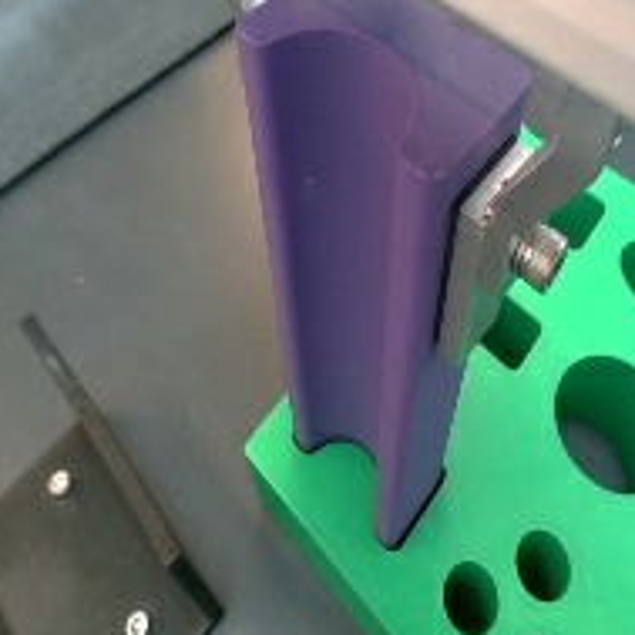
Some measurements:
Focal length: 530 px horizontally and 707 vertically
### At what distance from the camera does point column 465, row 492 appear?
about 8.6 inches

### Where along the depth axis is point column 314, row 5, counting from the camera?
about 5.0 inches

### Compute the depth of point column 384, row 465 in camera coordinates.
about 6.7 inches

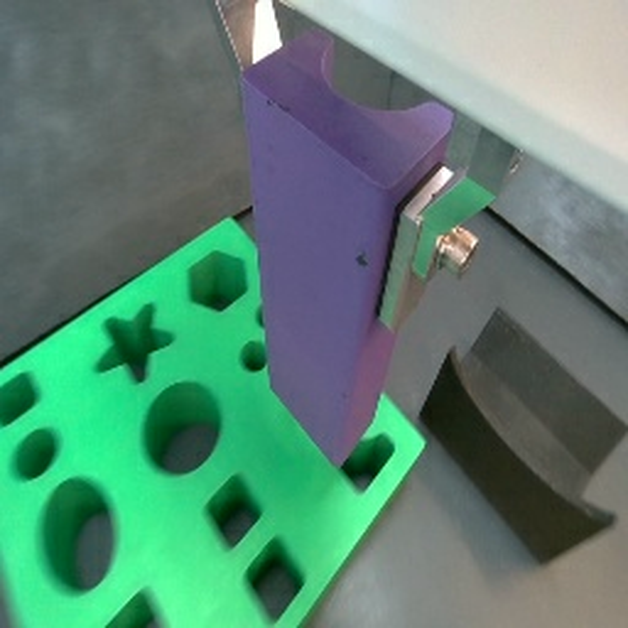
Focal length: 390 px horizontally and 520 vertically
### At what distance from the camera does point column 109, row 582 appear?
about 8.3 inches

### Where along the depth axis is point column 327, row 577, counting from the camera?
about 8.7 inches

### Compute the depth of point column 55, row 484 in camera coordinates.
about 9.2 inches

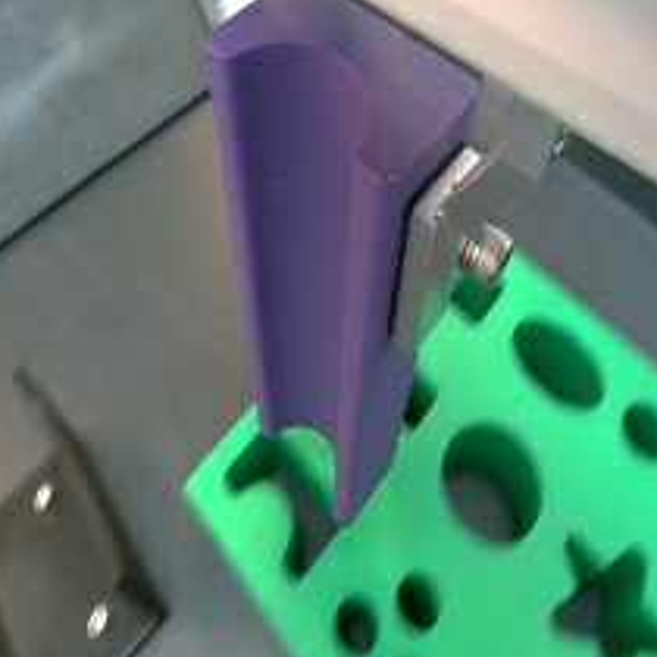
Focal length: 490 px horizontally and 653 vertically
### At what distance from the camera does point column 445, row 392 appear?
about 11.3 inches

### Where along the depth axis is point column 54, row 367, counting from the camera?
about 14.0 inches

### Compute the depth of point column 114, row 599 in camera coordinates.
about 11.1 inches

